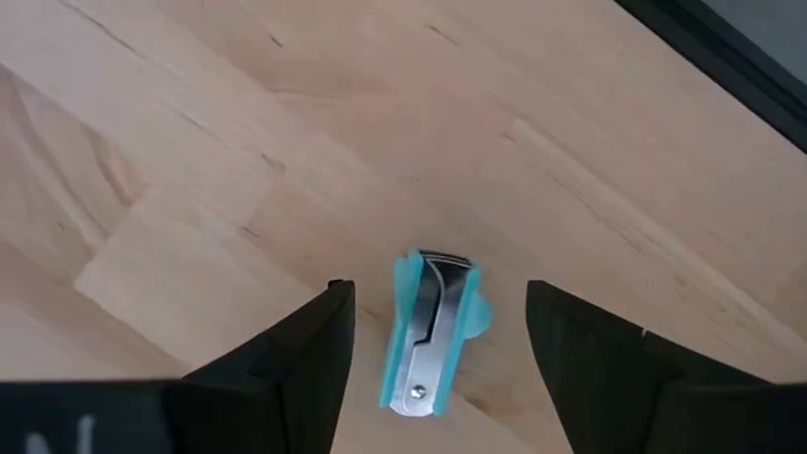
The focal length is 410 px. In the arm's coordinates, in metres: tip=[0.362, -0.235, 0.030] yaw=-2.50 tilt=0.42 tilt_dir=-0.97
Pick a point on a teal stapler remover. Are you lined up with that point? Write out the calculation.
Teal stapler remover: pixel (430, 331)
Spot straight below the gripper: (438, 296)
Error right in the picture ≈ -0.002 m
Error up in the picture ≈ -0.011 m
Picture right, in the arm's axes = (cos(yaw), sin(yaw)) = (cos(-2.50), sin(-2.50)) = (-0.801, -0.598)
Picture up, in the arm's axes = (-sin(yaw), cos(yaw)) = (0.598, -0.801)
Move = error right * picture right + error up * picture up = -0.002 * (-0.801, -0.598) + (-0.011) * (0.598, -0.801) = (-0.005, 0.010) m
New position = tip + move = (0.362, -0.235) + (-0.005, 0.010) = (0.357, -0.225) m
Length of the move = sqrt((-0.005)^2 + 0.010^2) = 0.011 m
Lined up (within 0.02 m)? 0.011 < 0.02, so yes
